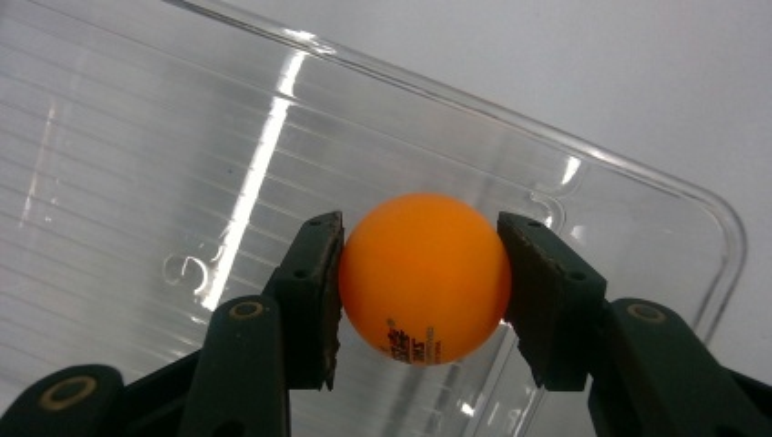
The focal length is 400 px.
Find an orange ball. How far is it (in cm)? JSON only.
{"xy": [425, 275], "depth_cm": 7.0}
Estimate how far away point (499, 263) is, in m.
0.08
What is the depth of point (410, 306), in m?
0.07
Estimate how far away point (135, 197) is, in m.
0.16
